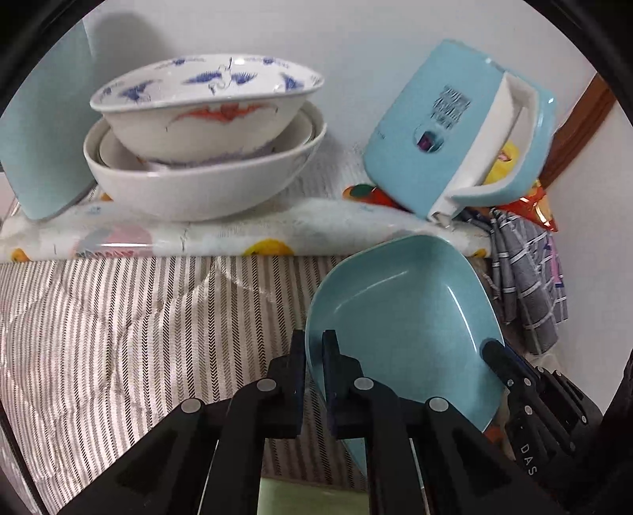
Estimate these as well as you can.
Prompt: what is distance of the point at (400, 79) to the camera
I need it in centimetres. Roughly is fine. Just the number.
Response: 22

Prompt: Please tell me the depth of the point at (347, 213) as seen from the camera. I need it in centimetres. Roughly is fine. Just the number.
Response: 20

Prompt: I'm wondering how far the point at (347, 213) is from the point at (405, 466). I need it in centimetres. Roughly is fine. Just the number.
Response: 19

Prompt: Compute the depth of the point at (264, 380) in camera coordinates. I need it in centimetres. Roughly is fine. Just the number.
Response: 8

